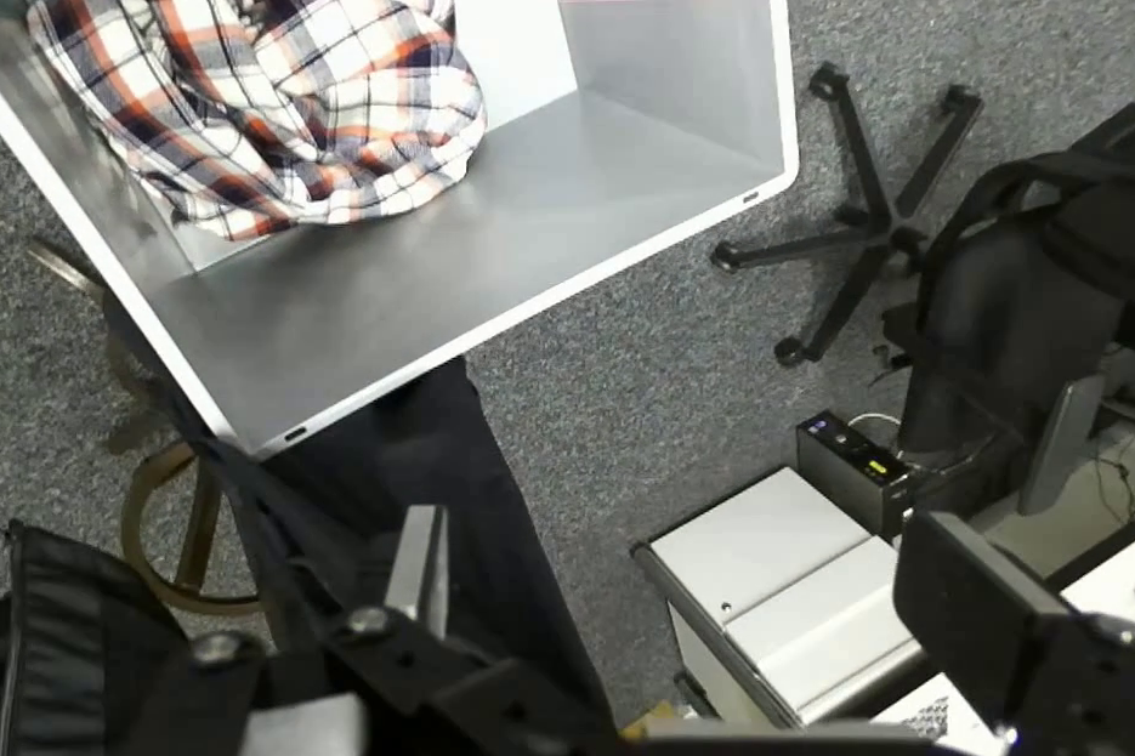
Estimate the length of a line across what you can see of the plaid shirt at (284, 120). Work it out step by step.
Actual span: about 41.6 cm
Opposite edges: (90, 120), (487, 120)
Span in the image = 487 - 90 = 397 px
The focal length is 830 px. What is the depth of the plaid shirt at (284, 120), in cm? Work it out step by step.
Depth = focal length * actual span / span in the image = 830 * 41.6 / 397 = 87.0 cm
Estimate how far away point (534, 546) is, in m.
0.626
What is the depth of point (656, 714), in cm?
260.2
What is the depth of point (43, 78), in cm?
75.9
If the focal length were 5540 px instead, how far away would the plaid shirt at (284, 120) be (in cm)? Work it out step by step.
Depth = focal length * actual span / span in the image = 5540 * 41.6 / 397 = 580.5 cm
